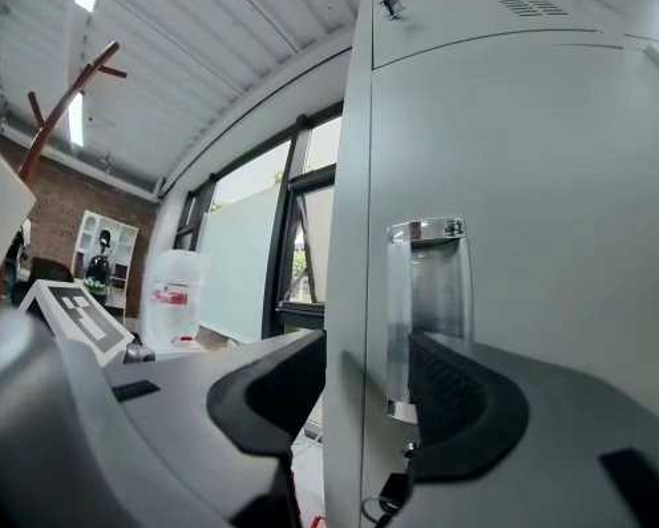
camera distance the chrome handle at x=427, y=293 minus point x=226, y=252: -172.1 cm
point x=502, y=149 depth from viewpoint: 7.3 cm
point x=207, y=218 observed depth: 228.3 cm
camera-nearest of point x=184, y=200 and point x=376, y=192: point x=376, y=192
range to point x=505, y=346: 7.0 cm
